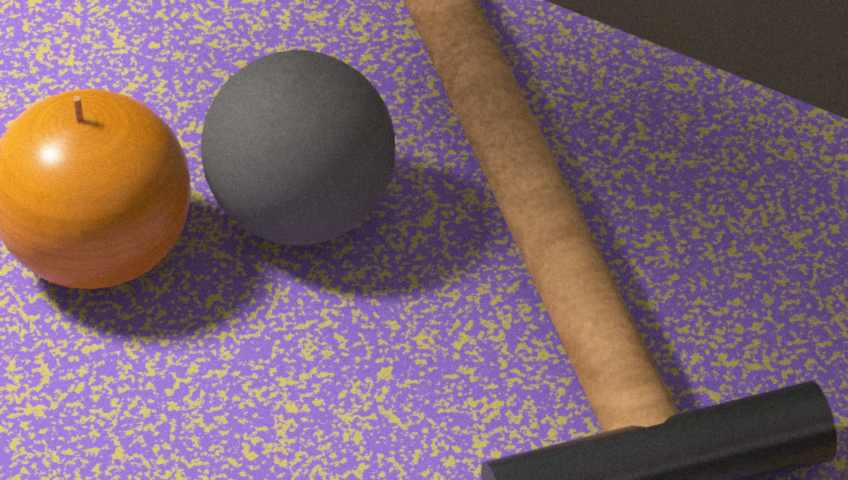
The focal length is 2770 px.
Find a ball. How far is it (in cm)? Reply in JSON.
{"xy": [298, 147], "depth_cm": 91.6}
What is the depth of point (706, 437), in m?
0.868
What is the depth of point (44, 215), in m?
0.909
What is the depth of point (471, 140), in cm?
97.8
